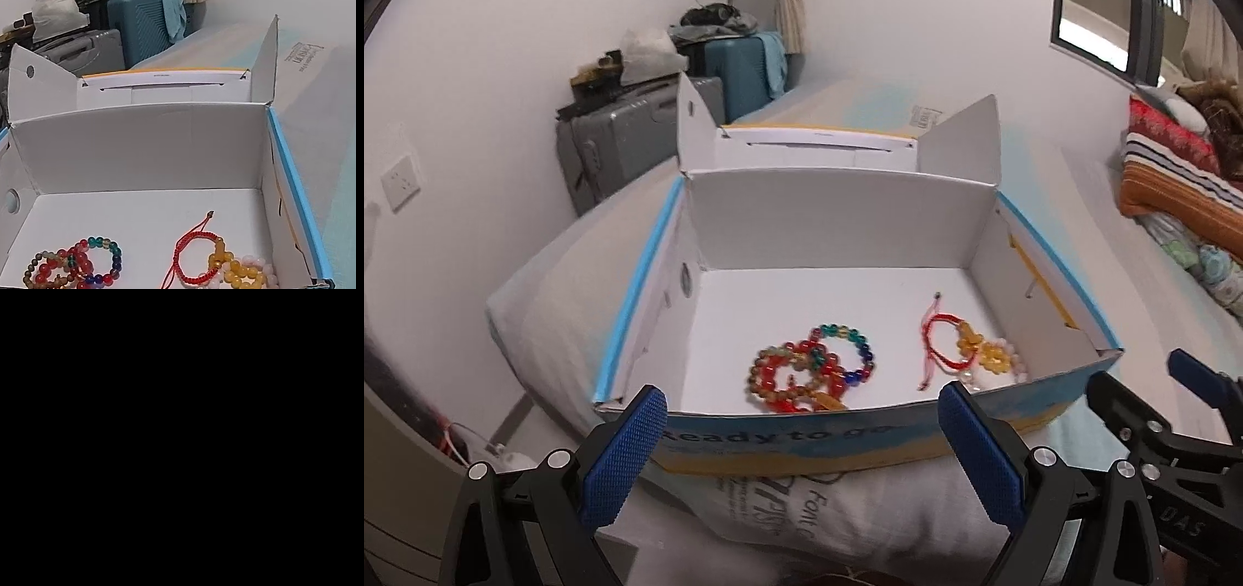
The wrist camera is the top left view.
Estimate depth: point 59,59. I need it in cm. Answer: about 86.3 cm
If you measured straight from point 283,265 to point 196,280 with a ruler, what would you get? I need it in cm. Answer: about 8.3 cm
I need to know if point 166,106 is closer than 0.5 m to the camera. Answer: yes
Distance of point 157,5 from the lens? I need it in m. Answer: about 1.145 m
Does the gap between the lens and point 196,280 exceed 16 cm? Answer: yes
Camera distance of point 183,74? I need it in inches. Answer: about 22.8 in
